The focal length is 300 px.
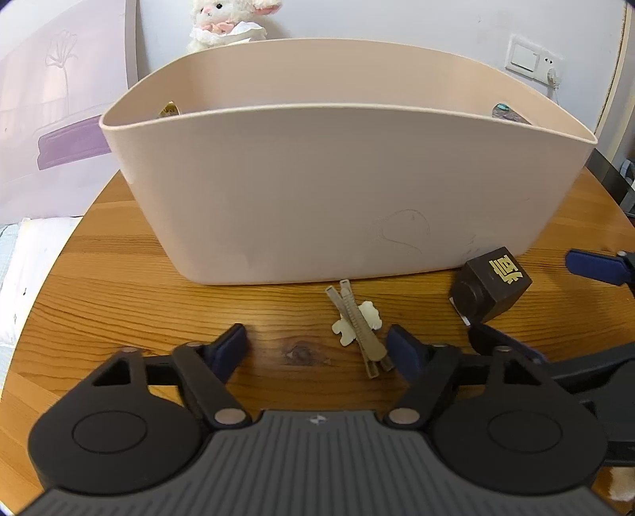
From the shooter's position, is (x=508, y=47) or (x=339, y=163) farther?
(x=508, y=47)

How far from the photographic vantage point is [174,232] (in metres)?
0.129

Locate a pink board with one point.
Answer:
[60,99]

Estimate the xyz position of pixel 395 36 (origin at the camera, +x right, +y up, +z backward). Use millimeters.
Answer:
(149, 428, -436)

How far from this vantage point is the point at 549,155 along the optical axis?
104 millimetres

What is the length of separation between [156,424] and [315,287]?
0.135 m

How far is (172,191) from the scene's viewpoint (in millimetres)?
108

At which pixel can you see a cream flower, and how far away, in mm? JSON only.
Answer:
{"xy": [359, 328], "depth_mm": 156}

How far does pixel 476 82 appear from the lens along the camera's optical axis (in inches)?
8.93

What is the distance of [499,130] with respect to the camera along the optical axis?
0.302 ft

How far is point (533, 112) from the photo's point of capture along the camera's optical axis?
173 millimetres

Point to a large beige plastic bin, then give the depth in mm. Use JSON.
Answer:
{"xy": [310, 191], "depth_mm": 113}

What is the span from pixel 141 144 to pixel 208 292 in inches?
4.34

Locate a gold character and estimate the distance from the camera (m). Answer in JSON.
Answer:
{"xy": [505, 269], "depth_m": 0.153}

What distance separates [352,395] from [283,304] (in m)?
0.067

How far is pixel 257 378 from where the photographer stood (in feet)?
0.473

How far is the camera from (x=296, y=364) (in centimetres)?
15.0

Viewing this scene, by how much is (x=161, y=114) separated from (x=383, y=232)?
0.168 m

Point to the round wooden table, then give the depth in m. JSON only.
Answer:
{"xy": [119, 302], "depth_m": 0.171}

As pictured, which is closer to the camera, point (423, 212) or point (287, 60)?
point (423, 212)

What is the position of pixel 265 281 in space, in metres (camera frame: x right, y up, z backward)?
(-0.030, -0.013, -0.168)

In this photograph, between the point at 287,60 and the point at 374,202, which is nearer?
the point at 374,202
